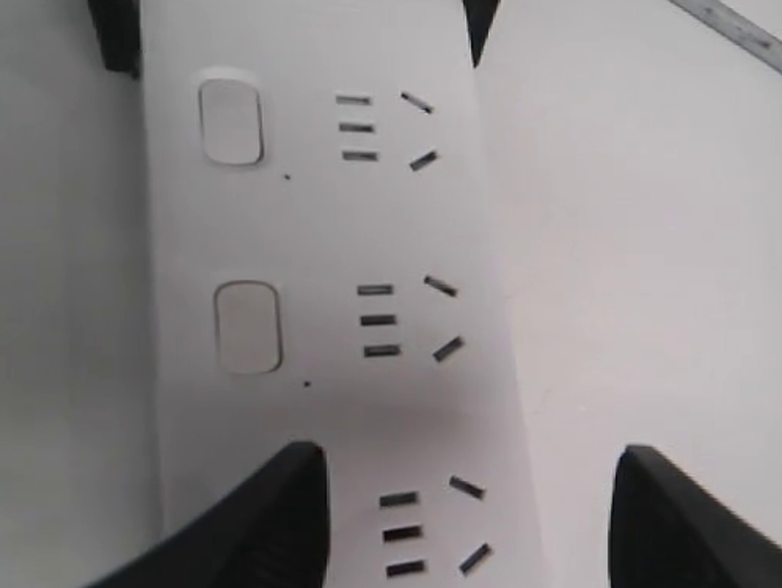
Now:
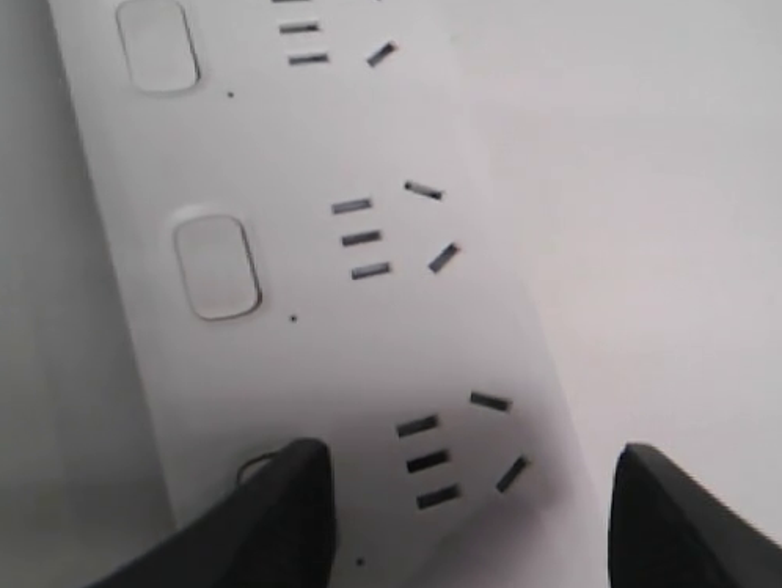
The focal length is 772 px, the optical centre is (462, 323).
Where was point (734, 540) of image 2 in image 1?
on the gripper
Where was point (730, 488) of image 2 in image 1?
out of view
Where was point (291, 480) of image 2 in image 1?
on the gripper
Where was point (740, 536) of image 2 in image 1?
on the gripper
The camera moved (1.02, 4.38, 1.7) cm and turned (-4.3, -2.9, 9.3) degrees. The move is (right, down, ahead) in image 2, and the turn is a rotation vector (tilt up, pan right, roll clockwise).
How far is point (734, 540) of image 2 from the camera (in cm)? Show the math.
Same point in image 1: it moves with the camera, so can't triangulate
Estimated depth ≈ 8.7 cm
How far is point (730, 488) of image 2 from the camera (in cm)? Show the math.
Same point in image 1: out of view, so can't triangulate
Estimated depth ≈ 18.2 cm
